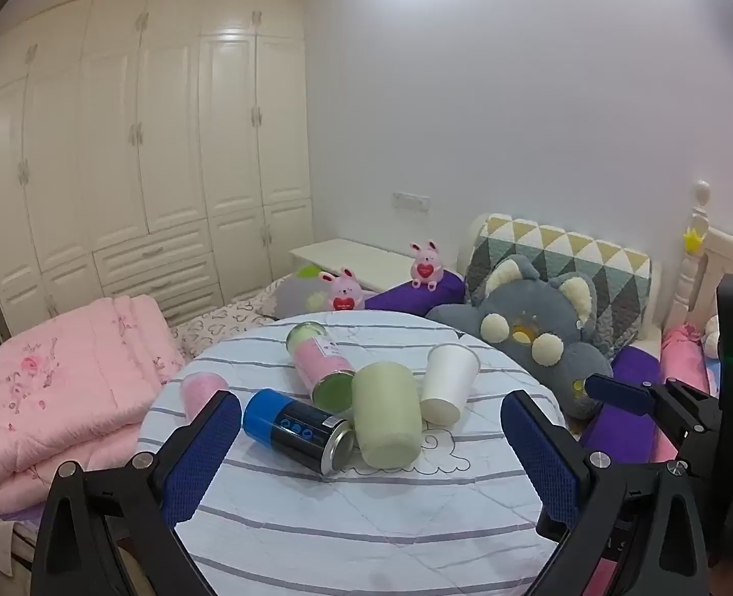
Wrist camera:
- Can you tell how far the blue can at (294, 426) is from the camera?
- Approximately 291 mm.
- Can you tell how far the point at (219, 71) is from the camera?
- Approximately 1452 mm.
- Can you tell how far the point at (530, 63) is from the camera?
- Approximately 829 mm.
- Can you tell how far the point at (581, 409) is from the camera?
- Approximately 627 mm.
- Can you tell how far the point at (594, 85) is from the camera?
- Approximately 685 mm.
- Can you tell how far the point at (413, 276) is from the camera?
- Approximately 1083 mm.
